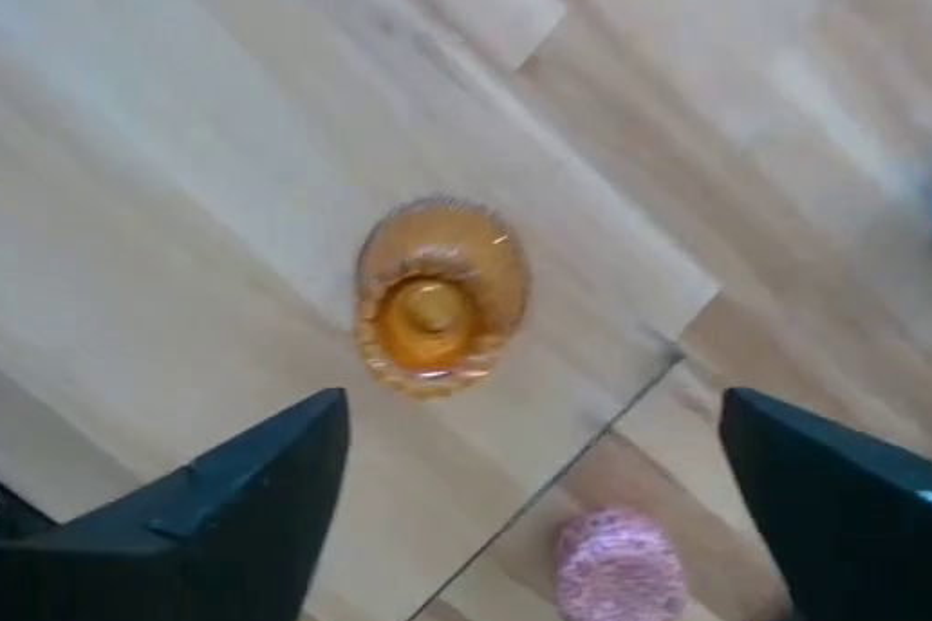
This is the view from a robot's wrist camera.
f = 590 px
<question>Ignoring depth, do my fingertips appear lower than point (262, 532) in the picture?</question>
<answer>No.</answer>
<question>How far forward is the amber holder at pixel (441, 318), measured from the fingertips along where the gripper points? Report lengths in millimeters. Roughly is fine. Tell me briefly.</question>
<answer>116 millimetres more.</answer>
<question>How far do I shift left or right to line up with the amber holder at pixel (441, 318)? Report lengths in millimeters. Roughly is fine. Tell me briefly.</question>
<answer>Best guess: 30 millimetres left.</answer>
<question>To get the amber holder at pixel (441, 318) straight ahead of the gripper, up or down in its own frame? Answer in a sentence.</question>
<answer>The gripper should go down.</answer>
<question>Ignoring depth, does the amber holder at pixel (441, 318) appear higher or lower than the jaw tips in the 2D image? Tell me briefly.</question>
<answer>The amber holder at pixel (441, 318) is higher in the 2D image.</answer>
